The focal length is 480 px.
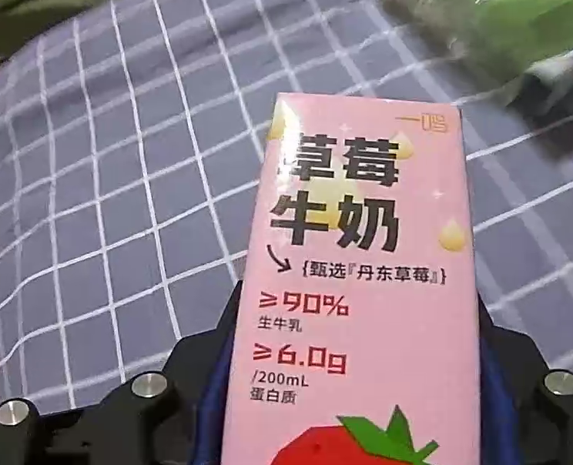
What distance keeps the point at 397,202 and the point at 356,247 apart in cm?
1.4

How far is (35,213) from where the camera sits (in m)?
0.210

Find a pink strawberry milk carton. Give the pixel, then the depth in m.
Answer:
(353, 366), 0.086 m

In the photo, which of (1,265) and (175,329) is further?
(1,265)

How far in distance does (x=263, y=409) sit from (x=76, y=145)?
18.8cm

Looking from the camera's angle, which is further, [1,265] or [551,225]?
[1,265]

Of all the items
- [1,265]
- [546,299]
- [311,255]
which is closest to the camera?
[311,255]

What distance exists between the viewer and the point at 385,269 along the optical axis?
0.306ft

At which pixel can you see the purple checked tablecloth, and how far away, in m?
[122,172], 0.207 m

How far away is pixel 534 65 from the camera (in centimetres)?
15.6

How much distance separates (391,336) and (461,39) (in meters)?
0.155

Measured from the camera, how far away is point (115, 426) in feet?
0.236

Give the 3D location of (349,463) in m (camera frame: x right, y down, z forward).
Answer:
(0.010, 0.041, 0.076)

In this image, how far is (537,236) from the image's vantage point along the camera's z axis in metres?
0.147

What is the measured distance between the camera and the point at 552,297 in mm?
136

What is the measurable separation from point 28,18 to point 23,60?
0.916 m

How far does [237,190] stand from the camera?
0.186 m

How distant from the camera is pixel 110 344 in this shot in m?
0.169

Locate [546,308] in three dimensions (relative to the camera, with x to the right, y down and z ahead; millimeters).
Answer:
(82, 26, 135)
